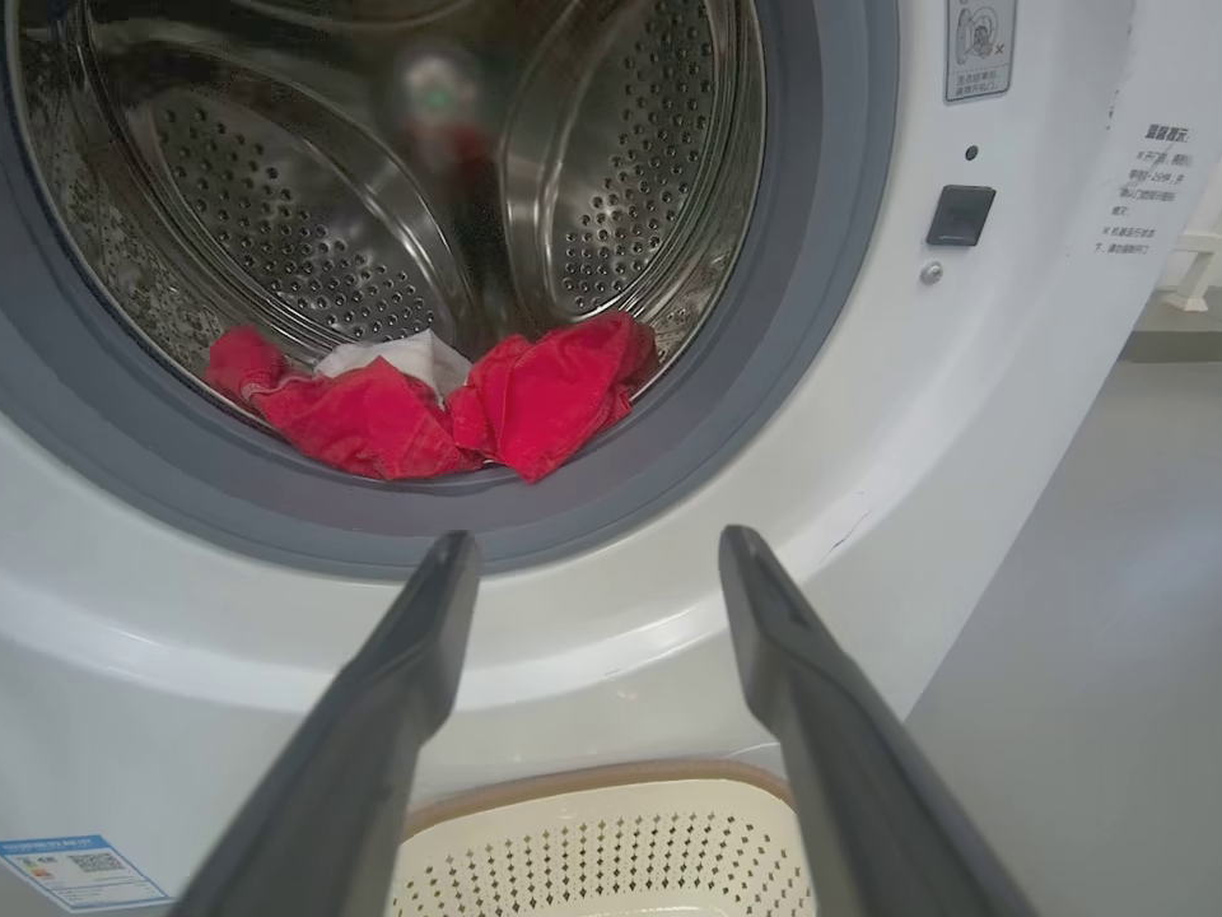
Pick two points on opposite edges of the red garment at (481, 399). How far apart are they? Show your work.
Physical span ≈ 19.2 cm
Edge pixels: (255, 408), (631, 394)
Span in pixels = sqrt((631 - 255)^2 + (408 - 394)^2) = 376 px
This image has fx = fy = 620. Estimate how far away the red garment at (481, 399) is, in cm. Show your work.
Distance = focal length * physical span / span in pixels = 620 * 19.2 / 376 = 31.7 cm
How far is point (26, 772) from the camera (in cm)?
30.6
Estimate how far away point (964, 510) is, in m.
0.312
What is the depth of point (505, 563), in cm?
30.3
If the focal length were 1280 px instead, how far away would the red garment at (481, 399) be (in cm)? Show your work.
Distance = focal length * physical span / span in pixels = 1280 * 19.2 / 376 = 65.4 cm
